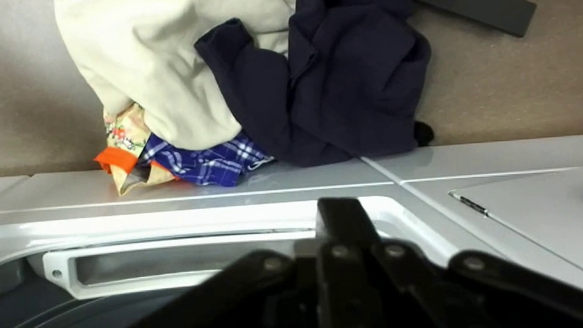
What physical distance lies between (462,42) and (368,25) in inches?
11.69

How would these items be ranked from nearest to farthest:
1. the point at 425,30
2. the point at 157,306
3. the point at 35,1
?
the point at 157,306 < the point at 35,1 < the point at 425,30

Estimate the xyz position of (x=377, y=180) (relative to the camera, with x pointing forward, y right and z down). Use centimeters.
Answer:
(84.3, 14.5, 2.9)

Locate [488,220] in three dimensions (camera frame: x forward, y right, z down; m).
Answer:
(0.643, 0.252, 0.073)

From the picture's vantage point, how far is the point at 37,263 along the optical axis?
0.644 metres

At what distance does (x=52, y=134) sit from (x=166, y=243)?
0.465 m

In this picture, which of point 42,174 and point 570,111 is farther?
point 570,111

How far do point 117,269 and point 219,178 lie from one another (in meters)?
0.228

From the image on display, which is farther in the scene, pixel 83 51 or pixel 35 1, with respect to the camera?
pixel 35 1

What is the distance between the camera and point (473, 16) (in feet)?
3.447

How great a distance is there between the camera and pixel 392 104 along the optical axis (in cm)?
100.5

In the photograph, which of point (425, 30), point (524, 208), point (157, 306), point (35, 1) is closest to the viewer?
point (524, 208)

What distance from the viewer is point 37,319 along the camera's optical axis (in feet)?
2.256

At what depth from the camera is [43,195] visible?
80.1 centimetres

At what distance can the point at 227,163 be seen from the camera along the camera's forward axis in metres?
0.841

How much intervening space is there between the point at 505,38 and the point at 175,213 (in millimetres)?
846

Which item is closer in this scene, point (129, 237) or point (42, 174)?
point (129, 237)

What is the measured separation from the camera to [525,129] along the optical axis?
3.932 feet

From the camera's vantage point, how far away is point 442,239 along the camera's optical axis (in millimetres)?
595

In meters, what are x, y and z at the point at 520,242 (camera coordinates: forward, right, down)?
(0.572, 0.259, 0.090)

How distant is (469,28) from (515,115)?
0.242m

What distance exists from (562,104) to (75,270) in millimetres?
1118

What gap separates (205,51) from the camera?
2.610ft
